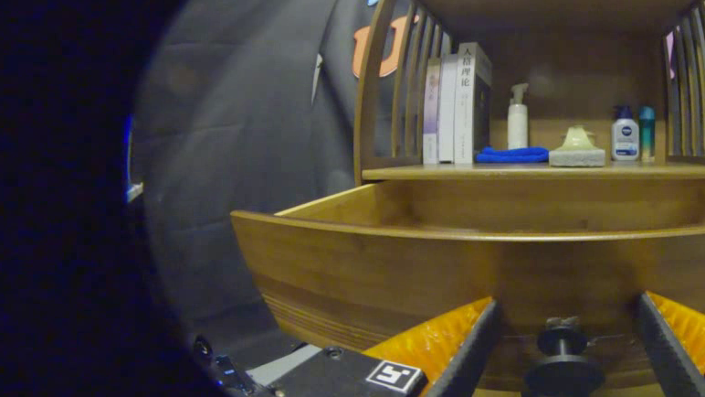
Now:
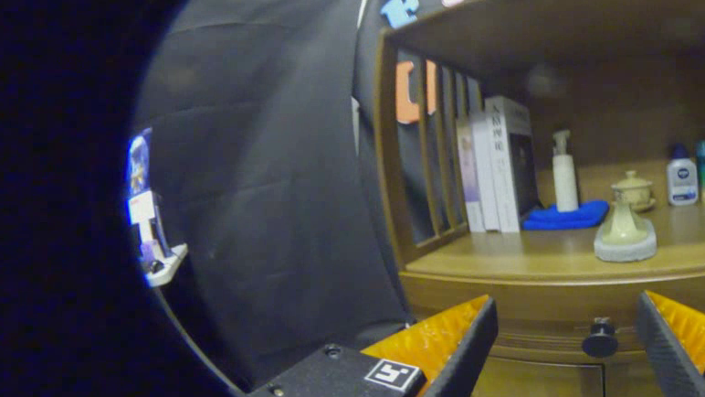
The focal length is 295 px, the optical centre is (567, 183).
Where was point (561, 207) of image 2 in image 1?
[512, 146]
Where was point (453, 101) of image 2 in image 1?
[429, 45]
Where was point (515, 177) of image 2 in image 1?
[474, 115]
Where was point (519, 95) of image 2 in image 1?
[486, 49]
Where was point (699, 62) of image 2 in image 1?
[651, 41]
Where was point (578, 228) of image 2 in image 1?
[527, 162]
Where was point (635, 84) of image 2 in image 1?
[590, 53]
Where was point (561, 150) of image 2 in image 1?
[517, 100]
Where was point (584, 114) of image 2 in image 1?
[542, 73]
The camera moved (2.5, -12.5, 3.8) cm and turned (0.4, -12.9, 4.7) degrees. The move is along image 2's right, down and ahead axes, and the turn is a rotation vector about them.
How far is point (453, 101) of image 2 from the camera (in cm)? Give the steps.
In image 1: (429, 45)
Lens distortion: too large to triangulate
Depth ~ 51.7 cm
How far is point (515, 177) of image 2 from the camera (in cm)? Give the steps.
In image 1: (474, 115)
Lens distortion: too large to triangulate
Depth ~ 51.8 cm
